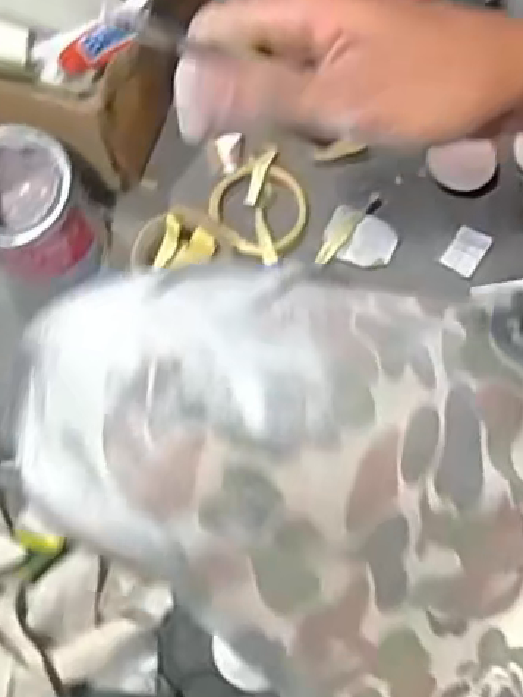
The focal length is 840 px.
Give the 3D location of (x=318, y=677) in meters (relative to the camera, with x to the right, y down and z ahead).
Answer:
(0.025, 0.140, 0.356)

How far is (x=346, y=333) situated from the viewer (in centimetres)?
31.2

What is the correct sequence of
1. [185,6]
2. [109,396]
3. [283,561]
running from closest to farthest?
1. [109,396]
2. [283,561]
3. [185,6]

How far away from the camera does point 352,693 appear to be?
370 millimetres

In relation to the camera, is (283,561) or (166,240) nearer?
(283,561)

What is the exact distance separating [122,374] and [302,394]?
2.43 inches

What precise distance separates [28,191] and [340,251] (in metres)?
0.297

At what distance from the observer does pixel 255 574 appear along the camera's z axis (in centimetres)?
31.3

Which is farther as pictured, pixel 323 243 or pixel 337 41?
pixel 323 243

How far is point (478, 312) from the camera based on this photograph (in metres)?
0.342

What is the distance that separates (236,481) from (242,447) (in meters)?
0.012

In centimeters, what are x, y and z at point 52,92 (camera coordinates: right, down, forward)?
(-17.5, -21.5, 71.6)

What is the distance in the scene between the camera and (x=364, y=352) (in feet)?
1.011

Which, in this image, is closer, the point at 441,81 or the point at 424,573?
the point at 441,81

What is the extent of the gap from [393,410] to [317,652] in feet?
0.384

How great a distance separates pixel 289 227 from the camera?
2.586 feet

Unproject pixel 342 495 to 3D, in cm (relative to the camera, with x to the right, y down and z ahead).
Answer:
(2.9, 5.3, 30.2)

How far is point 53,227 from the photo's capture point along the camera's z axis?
2.338ft

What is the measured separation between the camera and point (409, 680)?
1.201 ft

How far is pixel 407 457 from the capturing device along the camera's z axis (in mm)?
306

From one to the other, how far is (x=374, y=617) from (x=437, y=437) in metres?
0.088

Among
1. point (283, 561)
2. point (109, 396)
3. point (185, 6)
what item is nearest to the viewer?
point (109, 396)

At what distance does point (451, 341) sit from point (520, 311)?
0.050 meters
